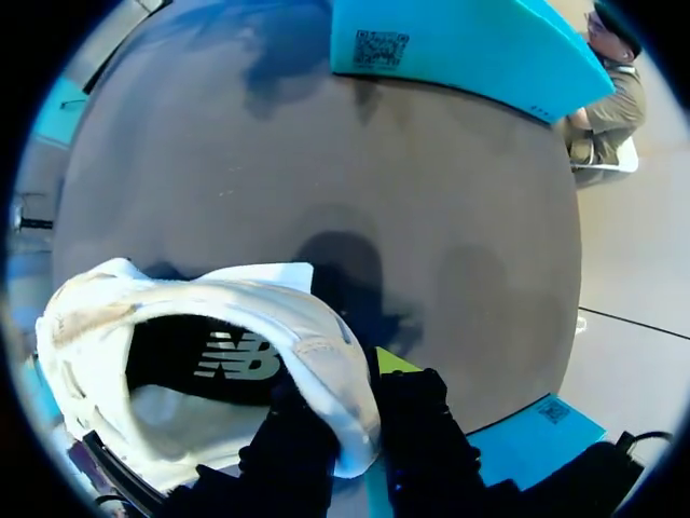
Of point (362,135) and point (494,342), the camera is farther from point (494,342).
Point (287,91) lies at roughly 15.8 centimeters from the camera.
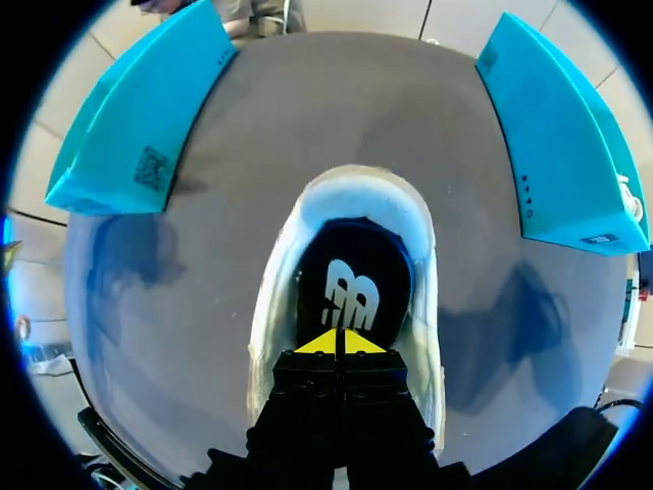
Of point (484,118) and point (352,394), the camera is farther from point (484,118).
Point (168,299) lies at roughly 17.8 centimeters from the camera.
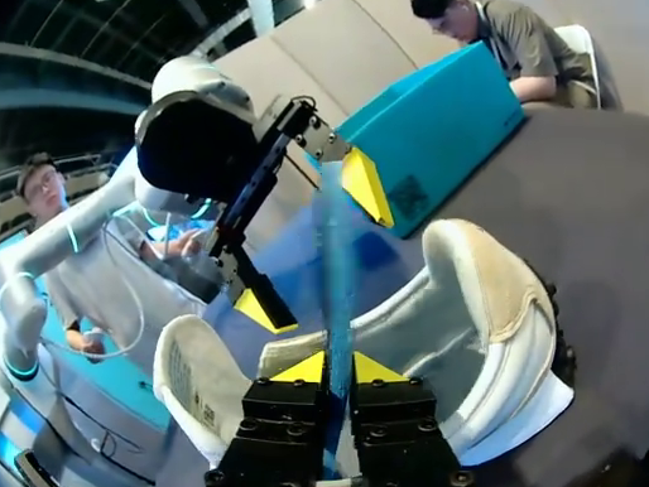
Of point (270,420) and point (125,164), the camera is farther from point (125,164).
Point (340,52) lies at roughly 179.5 centimeters from the camera.
